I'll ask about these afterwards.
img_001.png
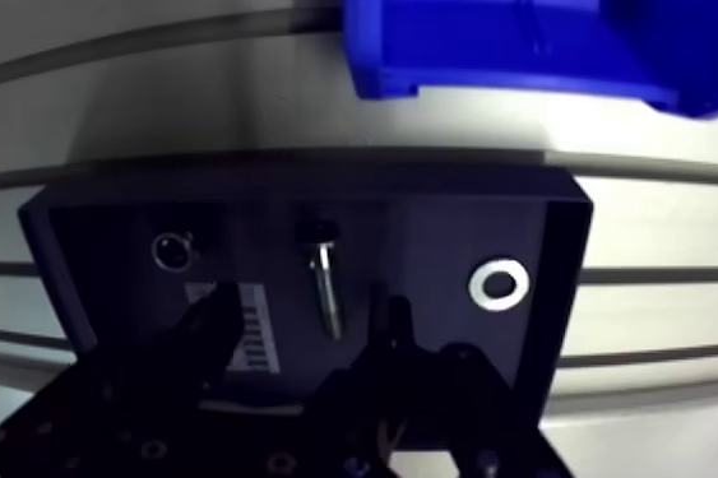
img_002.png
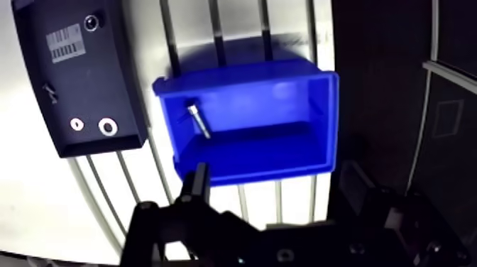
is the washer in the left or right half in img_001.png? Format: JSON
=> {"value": "right"}
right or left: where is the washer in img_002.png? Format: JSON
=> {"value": "left"}
